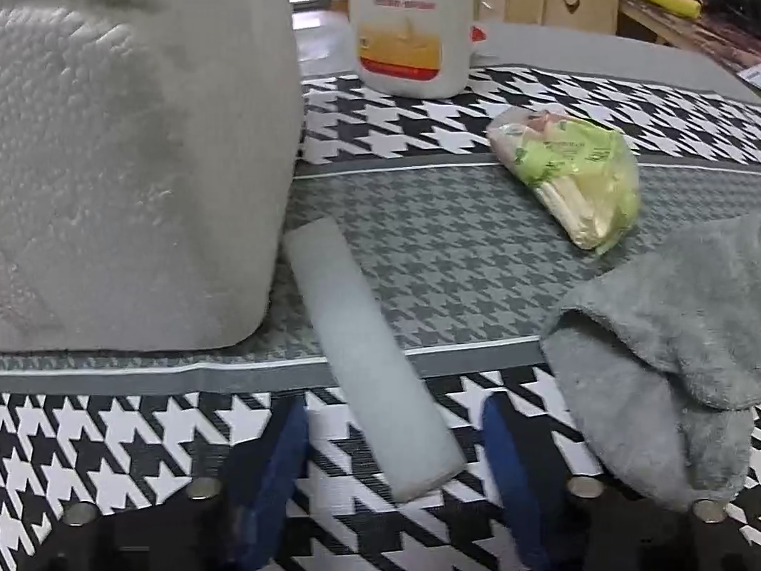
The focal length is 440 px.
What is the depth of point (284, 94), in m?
0.181
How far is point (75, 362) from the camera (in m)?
0.141
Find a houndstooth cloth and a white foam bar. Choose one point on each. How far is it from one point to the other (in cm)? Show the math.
Houndstooth cloth: at (104, 435), depth: about 12.3 cm
White foam bar: at (382, 357), depth: about 13.4 cm
Gap in the image plane: about 10.1 cm
Depth gap = 13.4 - 12.3 = 1.1 cm
Distance = sqrt(gap in the image plane^2 + depth gap^2) = sqrt(10.1^2 + 1.1^2) = 10.2 cm
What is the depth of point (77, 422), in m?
0.125
